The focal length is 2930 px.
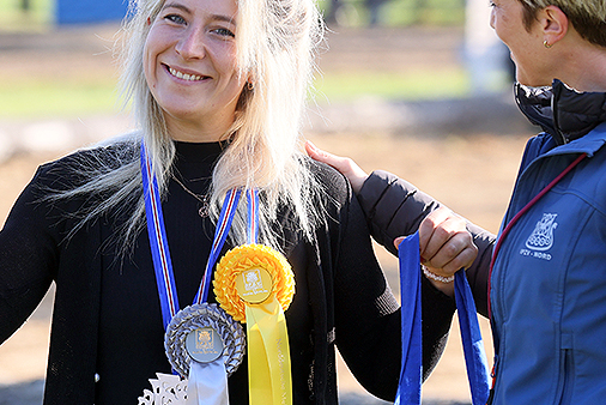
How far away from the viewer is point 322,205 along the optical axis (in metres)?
5.58

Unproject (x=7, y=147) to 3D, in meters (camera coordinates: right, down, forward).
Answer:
(-2.58, -0.48, 25.60)

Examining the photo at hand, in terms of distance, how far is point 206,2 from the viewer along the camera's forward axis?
5.41 meters

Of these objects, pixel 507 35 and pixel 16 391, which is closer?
pixel 507 35

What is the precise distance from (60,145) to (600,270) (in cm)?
2171

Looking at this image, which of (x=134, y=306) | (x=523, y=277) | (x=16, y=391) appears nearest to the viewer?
(x=523, y=277)

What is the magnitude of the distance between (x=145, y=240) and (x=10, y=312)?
0.31 meters

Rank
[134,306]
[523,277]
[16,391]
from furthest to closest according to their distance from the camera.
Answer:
[16,391], [134,306], [523,277]

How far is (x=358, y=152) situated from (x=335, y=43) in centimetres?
1489

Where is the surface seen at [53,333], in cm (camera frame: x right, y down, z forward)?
(-47, 25, 553)

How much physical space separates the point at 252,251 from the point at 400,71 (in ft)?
100

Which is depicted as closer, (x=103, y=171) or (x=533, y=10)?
(x=533, y=10)

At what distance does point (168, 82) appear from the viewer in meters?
5.44

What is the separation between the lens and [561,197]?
454cm

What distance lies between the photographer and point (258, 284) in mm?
5182

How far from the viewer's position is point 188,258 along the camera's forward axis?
17.8 ft

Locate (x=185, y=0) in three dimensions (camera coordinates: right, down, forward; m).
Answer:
(-0.22, -0.37, 5.43)

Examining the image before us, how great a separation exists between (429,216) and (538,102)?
0.48 meters

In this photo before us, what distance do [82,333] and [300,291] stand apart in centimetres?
42

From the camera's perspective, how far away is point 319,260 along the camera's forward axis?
5.48m

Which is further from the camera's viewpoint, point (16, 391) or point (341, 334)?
point (16, 391)

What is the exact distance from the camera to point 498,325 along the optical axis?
4.72 m

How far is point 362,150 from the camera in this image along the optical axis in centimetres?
2569
